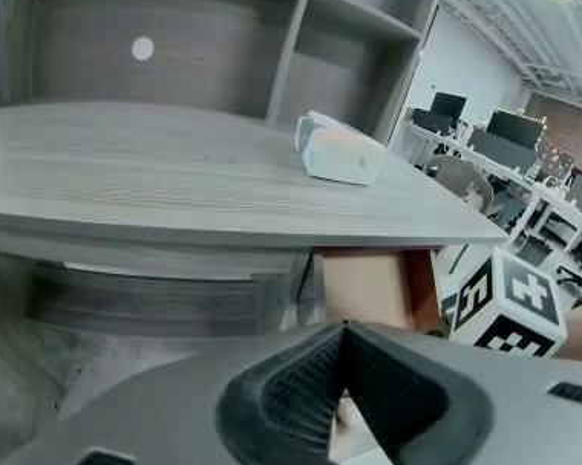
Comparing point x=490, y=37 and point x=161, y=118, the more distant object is point x=490, y=37.
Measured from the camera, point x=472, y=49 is 83.2 inches away.
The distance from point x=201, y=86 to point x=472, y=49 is 158.2 inches.
